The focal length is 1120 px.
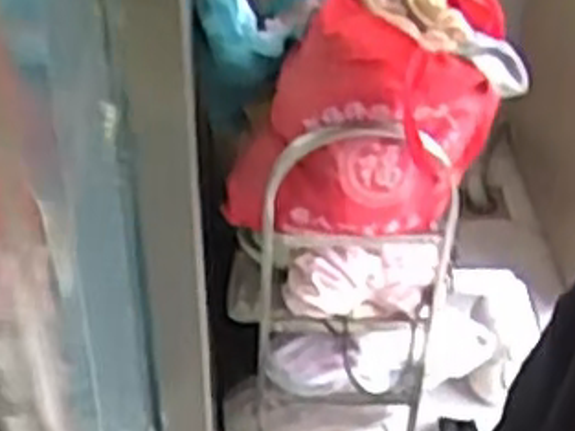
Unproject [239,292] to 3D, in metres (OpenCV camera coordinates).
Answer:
(-0.064, 0.103, 1.502)

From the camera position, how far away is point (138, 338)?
98.2cm

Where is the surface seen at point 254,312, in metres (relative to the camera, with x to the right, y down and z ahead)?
(-0.045, 0.133, 1.534)

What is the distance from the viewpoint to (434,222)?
4.571ft

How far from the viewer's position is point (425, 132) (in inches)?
50.80

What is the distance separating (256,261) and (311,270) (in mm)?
99

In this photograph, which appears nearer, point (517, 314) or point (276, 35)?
point (276, 35)

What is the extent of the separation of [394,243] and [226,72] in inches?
11.98

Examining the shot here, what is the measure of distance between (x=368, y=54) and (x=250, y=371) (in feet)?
1.884

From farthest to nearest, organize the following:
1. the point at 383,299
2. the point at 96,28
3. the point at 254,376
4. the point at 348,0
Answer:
the point at 254,376
the point at 383,299
the point at 348,0
the point at 96,28

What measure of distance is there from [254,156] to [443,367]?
1.425ft

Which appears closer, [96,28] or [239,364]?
[96,28]

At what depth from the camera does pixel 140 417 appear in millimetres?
992

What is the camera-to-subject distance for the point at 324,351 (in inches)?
60.08

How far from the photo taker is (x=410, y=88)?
1236 mm

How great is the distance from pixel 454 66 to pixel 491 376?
2.068 feet

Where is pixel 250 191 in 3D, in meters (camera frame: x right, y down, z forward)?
(-0.046, -0.030, 1.405)

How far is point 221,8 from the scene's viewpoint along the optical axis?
1.362m

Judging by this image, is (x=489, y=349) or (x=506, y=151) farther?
(x=506, y=151)

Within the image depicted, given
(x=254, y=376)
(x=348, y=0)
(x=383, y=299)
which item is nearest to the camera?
(x=348, y=0)

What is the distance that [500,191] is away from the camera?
7.204ft

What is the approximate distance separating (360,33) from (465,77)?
130mm

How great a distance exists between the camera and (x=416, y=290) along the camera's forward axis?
1.470 meters
